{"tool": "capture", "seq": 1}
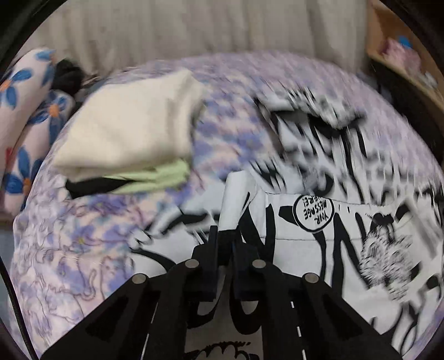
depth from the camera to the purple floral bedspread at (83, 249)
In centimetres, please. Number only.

17.5

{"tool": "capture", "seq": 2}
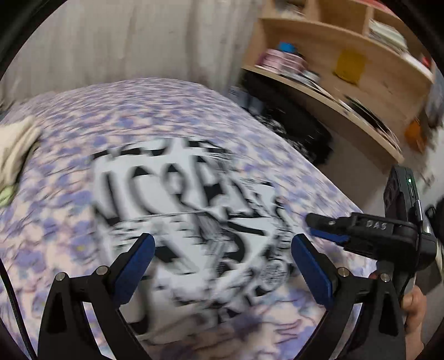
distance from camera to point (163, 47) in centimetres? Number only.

84.2

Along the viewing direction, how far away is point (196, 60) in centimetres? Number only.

97.2

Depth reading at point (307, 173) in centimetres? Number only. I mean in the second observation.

50.5

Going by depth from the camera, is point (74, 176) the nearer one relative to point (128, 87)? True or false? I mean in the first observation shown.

true

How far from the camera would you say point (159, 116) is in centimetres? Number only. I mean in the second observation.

51.7

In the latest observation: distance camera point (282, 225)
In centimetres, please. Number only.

29.3

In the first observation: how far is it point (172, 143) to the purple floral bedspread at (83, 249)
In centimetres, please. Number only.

20.1

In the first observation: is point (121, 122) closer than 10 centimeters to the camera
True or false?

false

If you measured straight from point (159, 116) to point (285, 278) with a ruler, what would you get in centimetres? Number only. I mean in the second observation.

57.3

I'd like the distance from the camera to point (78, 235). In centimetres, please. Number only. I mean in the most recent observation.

18.6

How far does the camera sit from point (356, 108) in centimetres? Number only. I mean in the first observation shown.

37.5

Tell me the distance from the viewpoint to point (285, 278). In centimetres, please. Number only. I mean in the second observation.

22.3

